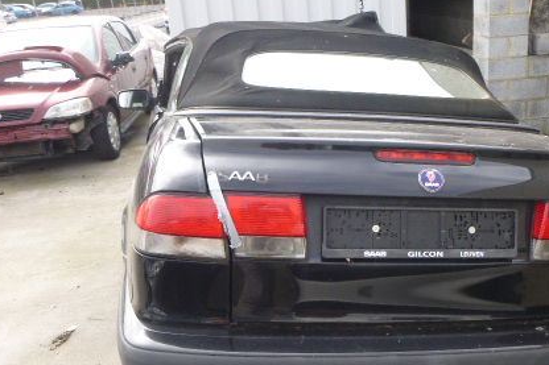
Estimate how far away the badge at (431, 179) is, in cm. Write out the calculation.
Endpoints: (417, 180), (445, 180)
True size: about 7.2 cm
Size in pixels = 445 - 417 = 28 px
Focal length: about 610 px
Depth = focal length * true size / size in pixels = 610 * 7.2 / 28 = 156.9 cm
